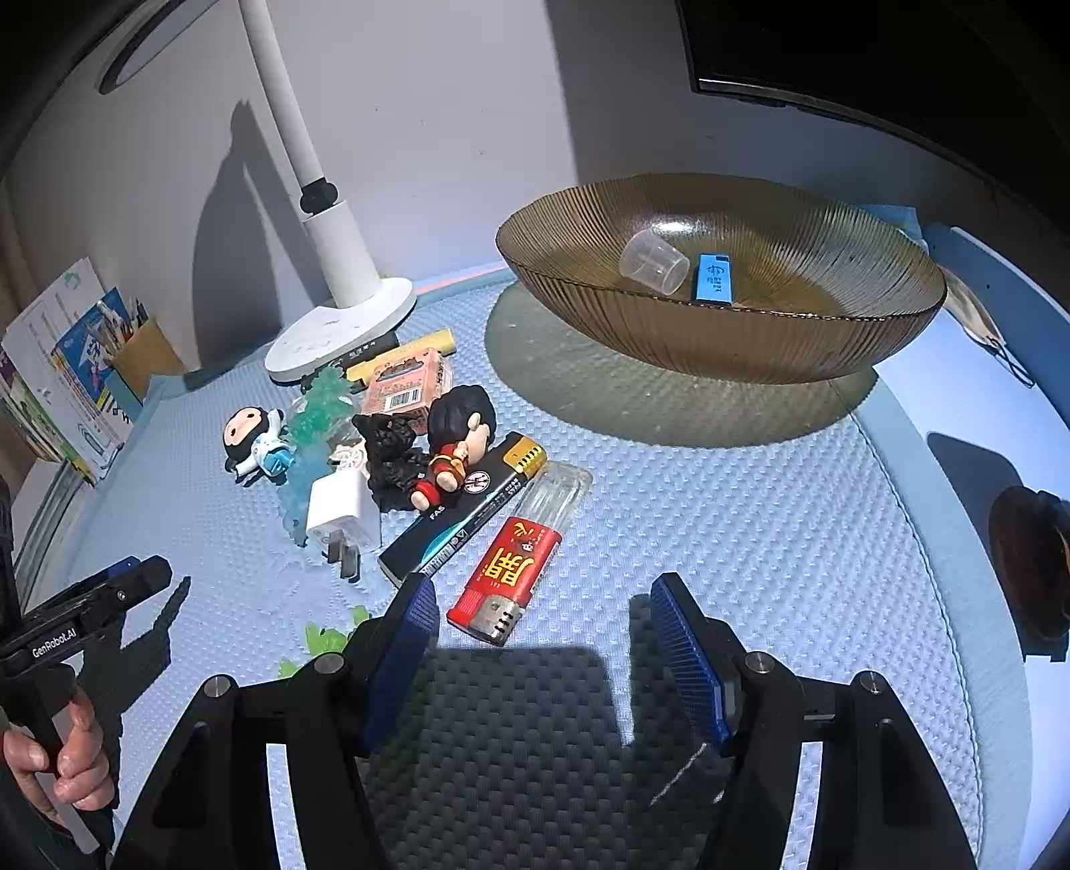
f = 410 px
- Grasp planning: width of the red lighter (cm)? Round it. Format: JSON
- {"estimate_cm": 2}
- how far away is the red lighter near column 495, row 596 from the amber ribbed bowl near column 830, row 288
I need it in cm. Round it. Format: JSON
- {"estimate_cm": 32}
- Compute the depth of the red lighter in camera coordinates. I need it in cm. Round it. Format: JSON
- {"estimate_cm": 13}
